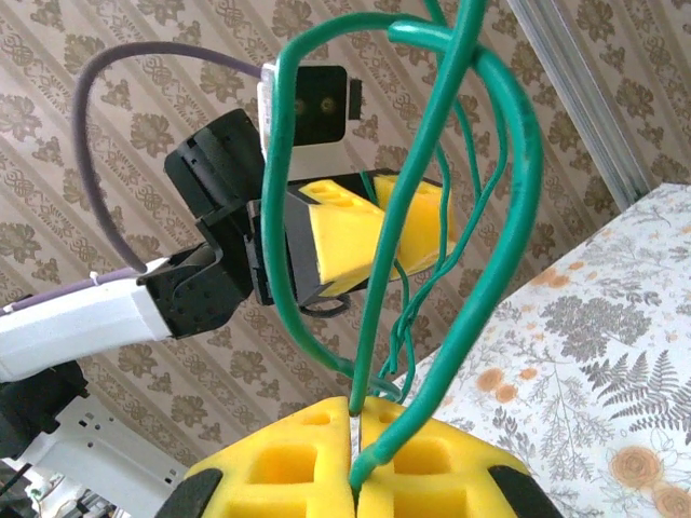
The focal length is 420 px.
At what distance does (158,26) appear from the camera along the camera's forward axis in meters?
0.62

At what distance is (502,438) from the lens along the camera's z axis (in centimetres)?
48.7

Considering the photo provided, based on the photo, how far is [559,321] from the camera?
58.7 cm

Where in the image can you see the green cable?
(278, 151)

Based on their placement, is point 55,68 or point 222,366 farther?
point 222,366

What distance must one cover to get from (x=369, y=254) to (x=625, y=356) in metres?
0.45

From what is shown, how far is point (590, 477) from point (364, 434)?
425 millimetres

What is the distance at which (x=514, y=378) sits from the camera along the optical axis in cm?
55.3

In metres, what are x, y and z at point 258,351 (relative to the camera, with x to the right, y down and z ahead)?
(-0.164, 0.168, 0.766)

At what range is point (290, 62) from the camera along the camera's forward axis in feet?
0.23

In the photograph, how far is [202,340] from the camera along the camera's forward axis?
2.453 feet

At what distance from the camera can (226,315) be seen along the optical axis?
31.3cm

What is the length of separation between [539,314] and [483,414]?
0.18 metres

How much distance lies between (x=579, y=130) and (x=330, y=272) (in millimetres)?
725

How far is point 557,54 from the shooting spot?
0.68 m

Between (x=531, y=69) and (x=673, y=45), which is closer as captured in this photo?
(x=673, y=45)

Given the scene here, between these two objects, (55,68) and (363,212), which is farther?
(55,68)

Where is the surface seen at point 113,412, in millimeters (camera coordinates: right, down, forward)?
(-428, 281, 761)
